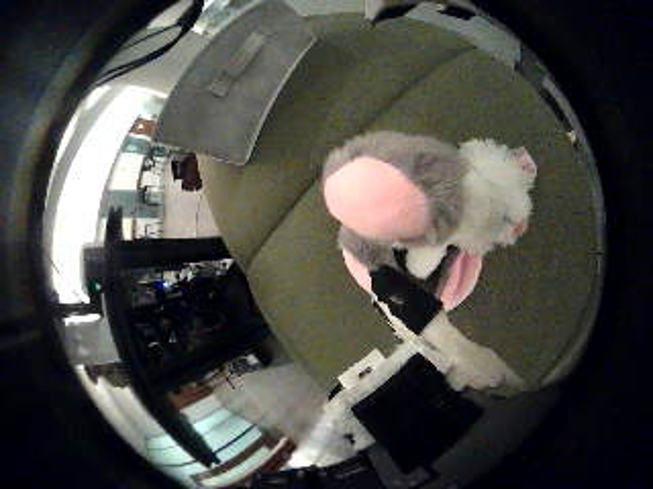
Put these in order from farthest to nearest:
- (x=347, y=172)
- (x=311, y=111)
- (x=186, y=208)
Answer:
(x=186, y=208)
(x=311, y=111)
(x=347, y=172)

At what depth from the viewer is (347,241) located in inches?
4.68

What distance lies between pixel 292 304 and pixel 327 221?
134 millimetres

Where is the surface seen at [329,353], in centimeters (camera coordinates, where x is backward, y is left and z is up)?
(-19.0, -0.8, -16.3)

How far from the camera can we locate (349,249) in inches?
4.63

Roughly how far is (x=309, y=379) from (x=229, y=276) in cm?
84.8

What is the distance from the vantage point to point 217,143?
176 mm

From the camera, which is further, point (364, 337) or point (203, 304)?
point (203, 304)

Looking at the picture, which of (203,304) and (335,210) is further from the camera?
(203,304)

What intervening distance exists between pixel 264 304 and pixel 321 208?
0.199 meters

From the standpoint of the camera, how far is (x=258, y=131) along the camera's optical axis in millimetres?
219

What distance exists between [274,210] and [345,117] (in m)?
0.168

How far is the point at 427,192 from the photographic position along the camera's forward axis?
3.3cm

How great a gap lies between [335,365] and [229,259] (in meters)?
0.431

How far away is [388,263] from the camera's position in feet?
0.366

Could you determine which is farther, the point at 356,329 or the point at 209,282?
the point at 209,282

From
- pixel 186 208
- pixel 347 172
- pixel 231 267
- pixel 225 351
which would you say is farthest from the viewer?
pixel 186 208

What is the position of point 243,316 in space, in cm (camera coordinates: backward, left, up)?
(-45.1, 27.3, -25.9)

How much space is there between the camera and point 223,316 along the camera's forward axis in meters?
0.452

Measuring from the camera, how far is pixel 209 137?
160mm

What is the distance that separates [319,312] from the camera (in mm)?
194

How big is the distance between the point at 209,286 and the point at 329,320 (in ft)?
1.812

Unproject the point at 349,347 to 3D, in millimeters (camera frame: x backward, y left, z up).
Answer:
(-175, -34, -141)
